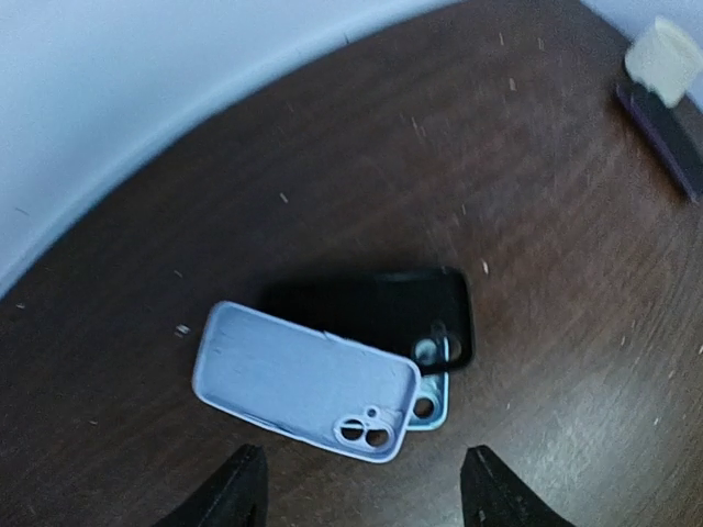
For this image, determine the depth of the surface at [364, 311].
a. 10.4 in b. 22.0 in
a
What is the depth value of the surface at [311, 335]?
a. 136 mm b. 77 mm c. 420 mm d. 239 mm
d
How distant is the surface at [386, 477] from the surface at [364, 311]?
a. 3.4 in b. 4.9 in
b
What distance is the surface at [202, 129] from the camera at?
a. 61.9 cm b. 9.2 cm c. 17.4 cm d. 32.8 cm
d
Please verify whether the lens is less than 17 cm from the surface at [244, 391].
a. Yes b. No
b
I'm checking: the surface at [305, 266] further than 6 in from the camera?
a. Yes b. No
a
